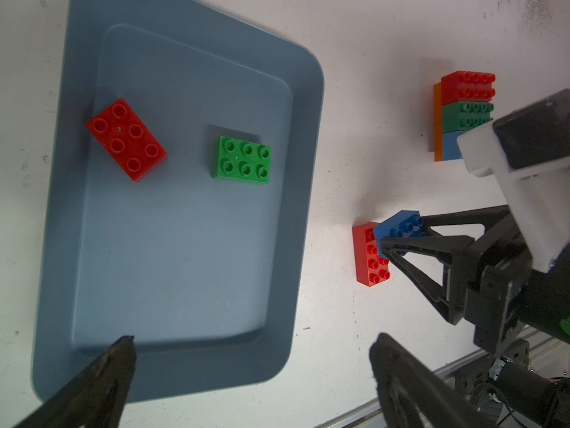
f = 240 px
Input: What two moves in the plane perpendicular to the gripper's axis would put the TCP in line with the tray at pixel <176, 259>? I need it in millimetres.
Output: Go 70 mm to the left and 45 mm down.
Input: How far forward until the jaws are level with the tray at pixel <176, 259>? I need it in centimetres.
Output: Approximately 11.0 cm.
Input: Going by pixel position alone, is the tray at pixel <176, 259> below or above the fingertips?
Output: In the picture, the tray at pixel <176, 259> is above the fingertips.
